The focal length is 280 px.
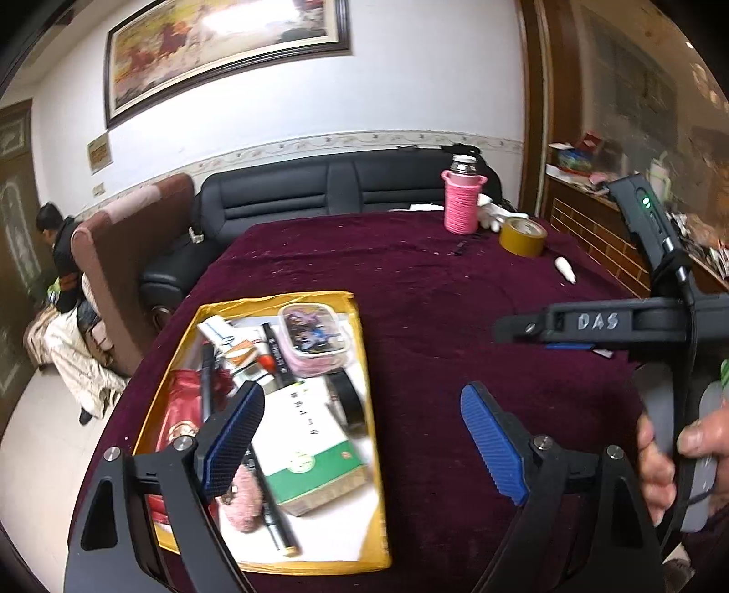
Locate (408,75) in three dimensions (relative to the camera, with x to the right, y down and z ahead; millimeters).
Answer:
(275, -1438, 1288)

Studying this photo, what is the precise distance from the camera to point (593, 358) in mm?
284

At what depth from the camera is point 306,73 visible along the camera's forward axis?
124.3 centimetres

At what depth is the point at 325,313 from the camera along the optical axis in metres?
0.348

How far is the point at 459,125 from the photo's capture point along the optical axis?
1.488 meters

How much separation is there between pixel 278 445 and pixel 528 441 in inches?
6.99

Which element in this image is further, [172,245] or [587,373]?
[172,245]

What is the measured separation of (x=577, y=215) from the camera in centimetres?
101.1

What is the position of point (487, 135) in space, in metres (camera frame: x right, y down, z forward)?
(0.845, -1.172, 1.520)

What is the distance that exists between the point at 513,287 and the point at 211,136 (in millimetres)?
1922

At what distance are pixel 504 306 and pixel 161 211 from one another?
1.663 m

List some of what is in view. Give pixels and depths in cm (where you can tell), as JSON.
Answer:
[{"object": "wooden cabinet", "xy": [588, 219], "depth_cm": 92.6}, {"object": "black sofa", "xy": [319, 192], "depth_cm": 145.4}, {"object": "clear lidded box", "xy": [315, 338]}, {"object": "black tape roll", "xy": [349, 402], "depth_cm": 21.5}, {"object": "green-and-white box", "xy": [310, 438], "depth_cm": 19.4}, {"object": "red pouch", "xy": [176, 411], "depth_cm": 21.9}]

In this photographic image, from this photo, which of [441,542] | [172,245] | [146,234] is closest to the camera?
[441,542]

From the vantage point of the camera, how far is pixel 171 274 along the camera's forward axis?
1.102 metres

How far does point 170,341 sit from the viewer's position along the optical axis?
34.5 cm

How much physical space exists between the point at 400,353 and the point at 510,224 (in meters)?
0.434

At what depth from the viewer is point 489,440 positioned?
8.3cm

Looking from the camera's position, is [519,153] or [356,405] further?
[519,153]
